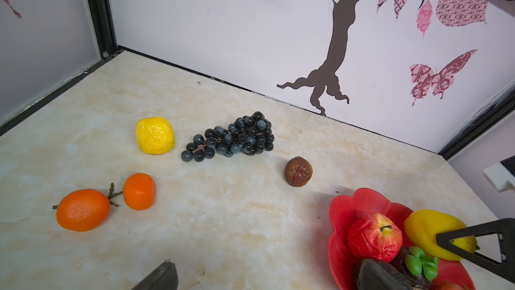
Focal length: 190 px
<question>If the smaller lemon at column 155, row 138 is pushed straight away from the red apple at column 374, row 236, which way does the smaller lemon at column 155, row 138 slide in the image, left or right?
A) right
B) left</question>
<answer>B</answer>
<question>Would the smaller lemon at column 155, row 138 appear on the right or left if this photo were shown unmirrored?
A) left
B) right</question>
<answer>A</answer>
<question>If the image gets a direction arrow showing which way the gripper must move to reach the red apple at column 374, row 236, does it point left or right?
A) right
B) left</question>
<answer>A</answer>
